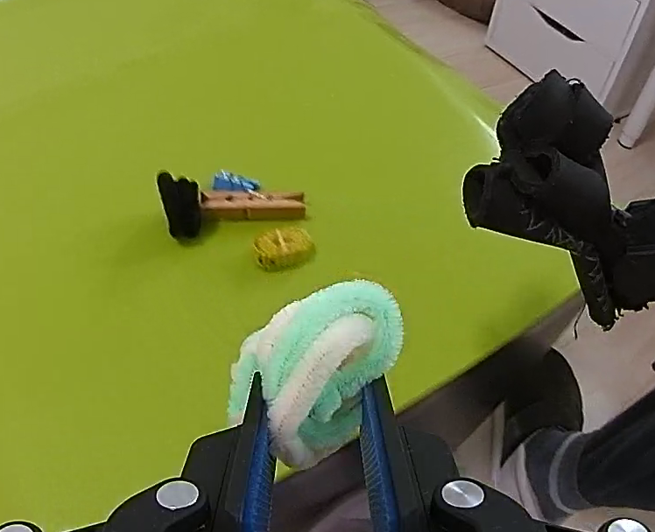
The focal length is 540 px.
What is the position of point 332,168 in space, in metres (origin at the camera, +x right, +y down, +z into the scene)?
(0.003, -0.062, 0.341)

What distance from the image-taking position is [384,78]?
1.351 ft

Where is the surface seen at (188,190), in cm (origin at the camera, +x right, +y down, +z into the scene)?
(-7.4, -4.0, 27.9)

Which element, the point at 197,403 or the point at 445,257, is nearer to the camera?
the point at 197,403

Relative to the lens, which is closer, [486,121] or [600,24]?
[486,121]

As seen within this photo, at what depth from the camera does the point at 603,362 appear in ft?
2.351

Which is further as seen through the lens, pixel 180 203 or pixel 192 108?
pixel 192 108

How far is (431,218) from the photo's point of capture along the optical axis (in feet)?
1.055

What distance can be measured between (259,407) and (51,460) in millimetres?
173

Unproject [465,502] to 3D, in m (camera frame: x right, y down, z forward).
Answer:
(0.021, 0.036, 0.075)

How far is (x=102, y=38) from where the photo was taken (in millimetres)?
421

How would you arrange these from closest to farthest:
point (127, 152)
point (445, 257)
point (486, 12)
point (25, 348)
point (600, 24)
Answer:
1. point (25, 348)
2. point (445, 257)
3. point (127, 152)
4. point (600, 24)
5. point (486, 12)

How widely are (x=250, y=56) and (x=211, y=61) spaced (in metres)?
0.032

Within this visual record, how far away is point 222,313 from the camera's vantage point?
0.270m

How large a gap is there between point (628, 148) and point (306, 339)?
3.834 ft

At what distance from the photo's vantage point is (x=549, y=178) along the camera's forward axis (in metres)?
0.136

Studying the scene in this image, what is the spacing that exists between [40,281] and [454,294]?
0.231 metres

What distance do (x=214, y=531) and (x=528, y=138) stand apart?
0.128m

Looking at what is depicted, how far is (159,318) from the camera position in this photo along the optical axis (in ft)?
0.869

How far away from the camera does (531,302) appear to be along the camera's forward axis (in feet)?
0.950

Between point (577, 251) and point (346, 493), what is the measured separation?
311mm

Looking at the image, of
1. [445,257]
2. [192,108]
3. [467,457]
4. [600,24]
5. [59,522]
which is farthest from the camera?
[600,24]

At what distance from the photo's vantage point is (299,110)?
1.230 ft
